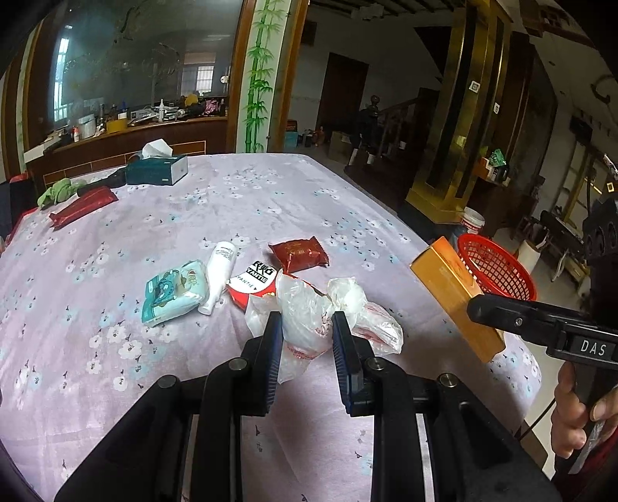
- Suppose I flip the picture like a mirror. Where does the teal tissue pack land relative to the dark red wrapper: right or left?
- Right.
- Would 'it's to the left of the teal tissue pack' be a correct hint for locating the dark red wrapper in this photo?
- No.
- Want the tissue box at [158, 166] farther from the image centre? Push it from which side, left or right?
- Right.
- Which side edge of the frame is the tissue box at [158, 166] farthest from: right or left?
- Right.
